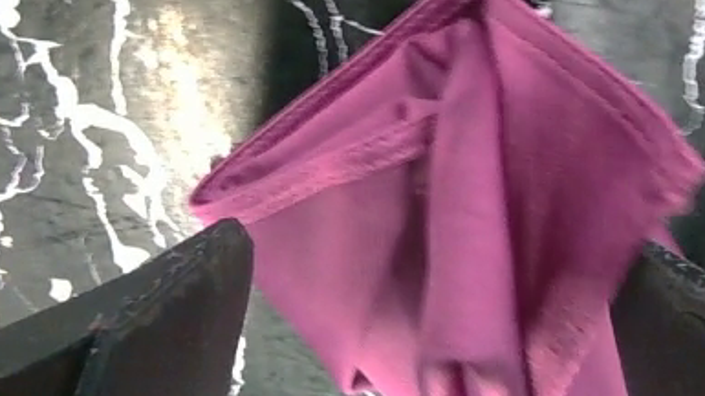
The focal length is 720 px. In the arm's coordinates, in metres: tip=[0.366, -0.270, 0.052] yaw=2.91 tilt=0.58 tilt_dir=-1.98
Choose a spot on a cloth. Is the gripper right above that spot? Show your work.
Cloth: pixel (451, 206)
Spot straight below the gripper: (431, 242)
Gap right in the image ≈ 0.004 m
Gap up in the image ≈ 0.011 m
Image right, in the arm's axes = (cos(yaw), sin(yaw)) = (cos(2.91), sin(2.91)) = (-0.973, 0.230)
Image up, in the arm's axes = (-sin(yaw), cos(yaw)) = (-0.230, -0.973)
Move = gap right × image right + gap up × image up = 0.004 × (-0.973, 0.230) + 0.011 × (-0.230, -0.973) = (-0.006, -0.010) m
Goal = tip + move = (0.366, -0.270) + (-0.006, -0.010) = (0.360, -0.280) m
Distance to move = √((-0.006)² + (-0.010)²) = 0.012 m
Lined up (within 0.02 m)? 0.012 < 0.02, so yes
